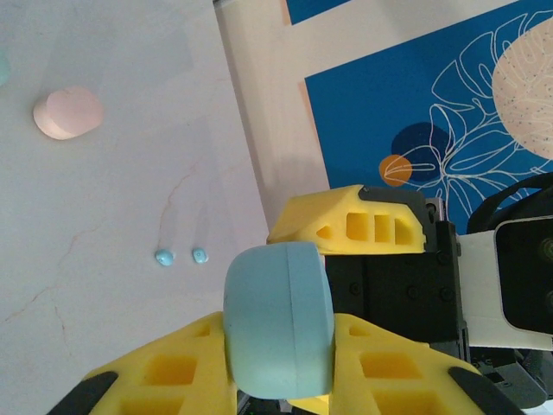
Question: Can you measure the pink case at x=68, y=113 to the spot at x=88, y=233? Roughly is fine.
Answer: 0.11 meters

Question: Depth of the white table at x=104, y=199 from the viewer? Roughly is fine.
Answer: 0.34 meters

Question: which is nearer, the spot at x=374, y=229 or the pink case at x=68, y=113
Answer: The spot at x=374, y=229

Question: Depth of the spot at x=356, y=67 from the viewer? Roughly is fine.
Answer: 0.66 meters

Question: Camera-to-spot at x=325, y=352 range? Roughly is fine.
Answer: 0.08 meters

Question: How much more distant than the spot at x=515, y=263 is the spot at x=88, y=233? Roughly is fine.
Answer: 0.18 meters

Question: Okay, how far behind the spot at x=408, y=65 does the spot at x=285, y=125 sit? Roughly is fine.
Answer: 0.10 meters

